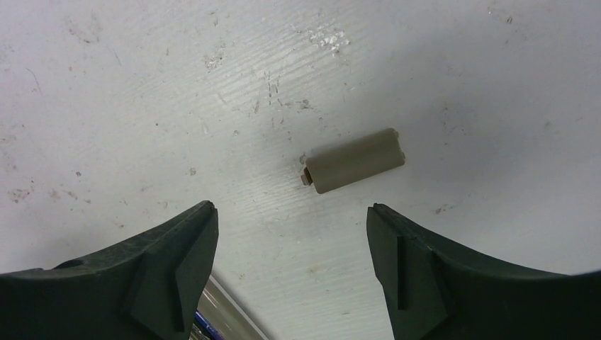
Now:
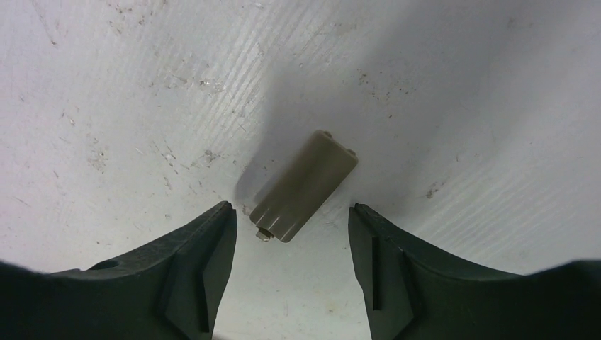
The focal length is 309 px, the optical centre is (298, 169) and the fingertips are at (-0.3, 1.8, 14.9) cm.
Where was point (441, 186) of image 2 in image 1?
[448, 209]
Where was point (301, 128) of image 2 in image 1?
[382, 121]
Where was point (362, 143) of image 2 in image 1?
[413, 153]
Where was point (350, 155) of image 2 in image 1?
[401, 156]
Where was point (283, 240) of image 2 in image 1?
[318, 191]
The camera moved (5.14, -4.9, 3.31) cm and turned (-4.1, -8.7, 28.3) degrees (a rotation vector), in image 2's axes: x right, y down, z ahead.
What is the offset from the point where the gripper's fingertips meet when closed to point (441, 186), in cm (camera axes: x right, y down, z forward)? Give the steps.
Same point in image 1: (448, 209)
Lens distortion: small
Corrected for the turn = (448, 209) rotated by (4.1, 8.7, -28.3) degrees = (505, 95)
Parallax in y = 95 − 186 = -91 px
Pixels from centre = 95 − 169 = -74 px
Depth = (focal length × move down − pixels from centre × move ahead) ÷ parallax = (309 × (-4.9) − (-74) × 3.31) ÷ (-91) = (-1514.1 − (-244.94)) ÷ (-91) = -1269.16 ÷ (-91) = 13.9 cm
Right of the camera = (x − centre x) × depth ÷ focal length = (441 − 298) × 13.9 ÷ 309 = 6.4 cm
Down from the camera = (y − centre y) × depth ÷ focal length = (186 − 169) × 13.9 ÷ 309 = 0.8 cm
From the fingertips = (right, down, depth) − fingertips = (6.4, 0.8, 13.9) − (-0.3, 1.8, 14.9) = (6.7, -1.0, -1.0) cm
If I closed now, would that point be between the fingertips? no
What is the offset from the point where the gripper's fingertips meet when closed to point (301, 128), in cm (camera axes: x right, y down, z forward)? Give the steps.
Same point in image 1: (382, 121)
Lens distortion: small
Corrected for the turn = (382, 121) rotated by (4.1, 8.7, -28.3) degrees = (394, 48)
Parallax in x = 394 − 301 = 93 px
Pixels from centre = 394 − 298 = 96 px
Depth = (focal length × move right − pixels from centre × move ahead) ÷ parallax = (309 × 5.14 − 96 × 3.31) ÷ 93 = (1588.26 − 317.76) ÷ 93 = 1270.5 ÷ 93 = 13.7 cm
Right of the camera = (x − centre x) × depth ÷ focal length = (301 − 298) × 13.7 ÷ 309 = 0.1 cm
Down from the camera = (y − centre y) × depth ÷ focal length = (128 − 169) × 13.7 ÷ 309 = -1.8 cm
From the fingertips = (right, down, depth) − fingertips = (0.1, -1.8, 13.7) − (-0.3, 1.8, 14.9) = (0.4, -3.6, -1.2) cm
If I closed now, would that point be between the fingertips? no
